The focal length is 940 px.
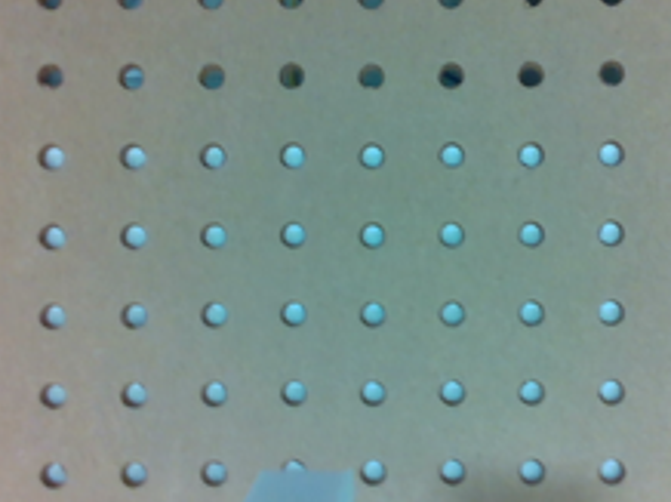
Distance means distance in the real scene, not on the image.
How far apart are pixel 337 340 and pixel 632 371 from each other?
0.094 metres

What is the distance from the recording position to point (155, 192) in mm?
303

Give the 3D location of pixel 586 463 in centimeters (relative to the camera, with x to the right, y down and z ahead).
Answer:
(7.9, 6.7, 29.3)

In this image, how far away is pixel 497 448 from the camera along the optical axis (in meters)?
0.296

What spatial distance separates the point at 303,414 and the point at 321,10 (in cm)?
12.7

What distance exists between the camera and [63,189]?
0.305 meters

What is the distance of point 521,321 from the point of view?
295 mm

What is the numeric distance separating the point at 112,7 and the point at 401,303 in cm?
13.0

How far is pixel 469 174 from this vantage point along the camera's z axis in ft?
0.968

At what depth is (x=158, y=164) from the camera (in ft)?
0.992

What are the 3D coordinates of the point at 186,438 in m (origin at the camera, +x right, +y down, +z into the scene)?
(-0.047, 0.059, 0.303)

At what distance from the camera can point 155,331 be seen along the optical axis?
30.3cm

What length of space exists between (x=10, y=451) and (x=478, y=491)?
14.8 cm

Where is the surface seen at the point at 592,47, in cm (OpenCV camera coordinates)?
(8.0, -6.4, 29.2)

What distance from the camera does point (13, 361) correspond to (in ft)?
1.006

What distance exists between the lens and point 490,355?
295 mm

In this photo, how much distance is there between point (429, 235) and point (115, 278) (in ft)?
0.328

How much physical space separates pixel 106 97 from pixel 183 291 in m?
0.065
